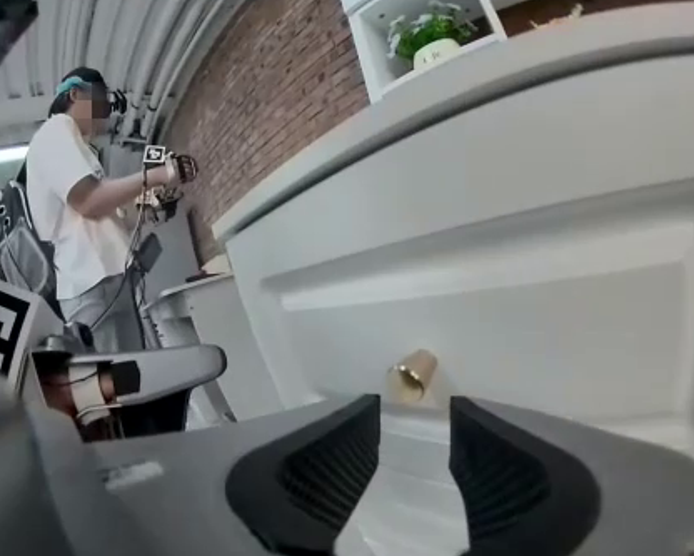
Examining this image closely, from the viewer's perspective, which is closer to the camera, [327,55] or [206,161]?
[327,55]

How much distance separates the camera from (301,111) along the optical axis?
1023 millimetres

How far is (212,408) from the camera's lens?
1.024m

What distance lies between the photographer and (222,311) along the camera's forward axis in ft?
2.596

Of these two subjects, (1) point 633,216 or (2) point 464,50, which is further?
(2) point 464,50

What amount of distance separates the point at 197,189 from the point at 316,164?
2.263 m

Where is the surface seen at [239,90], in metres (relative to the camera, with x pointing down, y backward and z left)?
(-1.082, -1.309, 0.696)

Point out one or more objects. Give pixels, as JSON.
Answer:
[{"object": "small cone-shaped knob", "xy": [414, 373]}]

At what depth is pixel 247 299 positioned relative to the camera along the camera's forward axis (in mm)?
232

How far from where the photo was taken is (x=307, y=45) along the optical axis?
91.6cm

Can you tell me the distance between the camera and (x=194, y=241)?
2.234 metres

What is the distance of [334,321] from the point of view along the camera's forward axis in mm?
159

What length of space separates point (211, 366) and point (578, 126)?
23.0 cm

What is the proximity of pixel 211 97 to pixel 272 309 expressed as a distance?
82.60 inches

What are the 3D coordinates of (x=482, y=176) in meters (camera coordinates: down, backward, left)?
(-0.040, -0.082, -0.050)

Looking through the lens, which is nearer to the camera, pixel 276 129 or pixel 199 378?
pixel 199 378

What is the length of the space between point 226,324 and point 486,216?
2.780 ft

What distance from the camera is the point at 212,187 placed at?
173.9 centimetres
